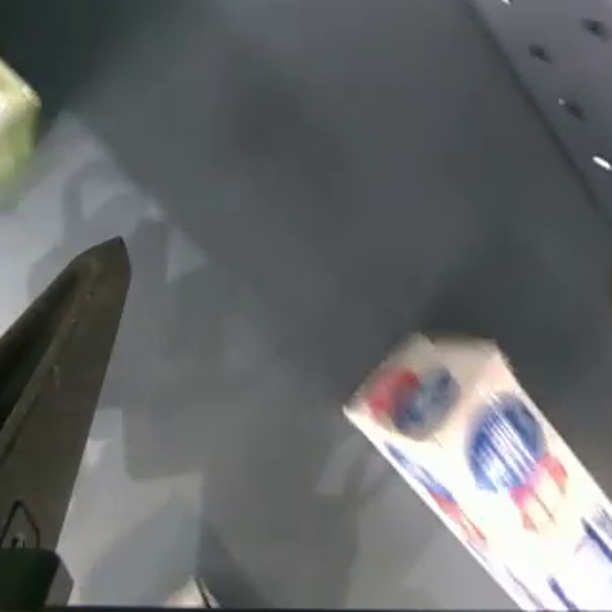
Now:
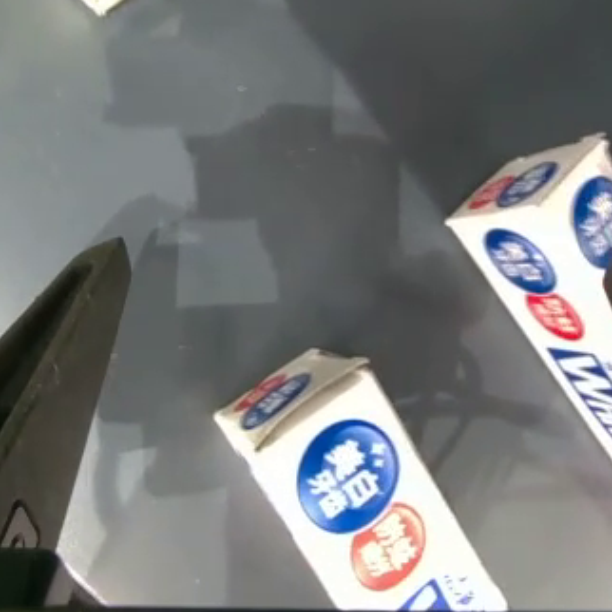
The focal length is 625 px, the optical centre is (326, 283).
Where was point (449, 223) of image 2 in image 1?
[347, 410]
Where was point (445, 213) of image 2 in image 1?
[343, 395]
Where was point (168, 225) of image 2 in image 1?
hidden
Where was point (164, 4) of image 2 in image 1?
[4, 226]
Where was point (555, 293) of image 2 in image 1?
[460, 508]
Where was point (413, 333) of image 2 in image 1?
[315, 536]
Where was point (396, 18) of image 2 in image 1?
[283, 195]
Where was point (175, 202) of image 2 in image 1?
hidden
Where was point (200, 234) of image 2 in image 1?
hidden
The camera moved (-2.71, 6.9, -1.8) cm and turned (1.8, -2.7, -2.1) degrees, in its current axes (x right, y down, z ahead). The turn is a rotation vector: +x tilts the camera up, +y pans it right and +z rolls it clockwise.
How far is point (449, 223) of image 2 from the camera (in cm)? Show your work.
In image 1: (347, 410)
Lens distortion: small
With the camera's turn undone = (347, 410) rotated by (-1.8, 2.7, 2.1) degrees = (372, 432)
Disparity in y = 432 − 223 = 209 px
Pixels from centre = 432 − 283 = 149 px
Depth = (focal length × move down − pixels from centre × move ahead) ÷ disparity = (625 × 6.9 − 149 × (-1.8)) ÷ 209 = (4312.5 − (-268.2)) ÷ 209 = 4580.7 ÷ 209 = 21.9 cm
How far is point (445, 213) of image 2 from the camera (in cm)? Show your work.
In image 1: (343, 395)
Lens distortion: small
With the camera's turn undone = (343, 395) rotated by (-1.8, 2.7, 2.1) degrees = (368, 417)
Disparity in y = 417 − 213 = 204 px
Pixels from centre = 417 − 283 = 134 px
Depth = (focal length × move down − pixels from centre × move ahead) ÷ disparity = (625 × 6.9 − 134 × (-1.8)) ÷ 204 = (4312.5 − (-241.2)) ÷ 204 = 4553.7 ÷ 204 = 22.3 cm
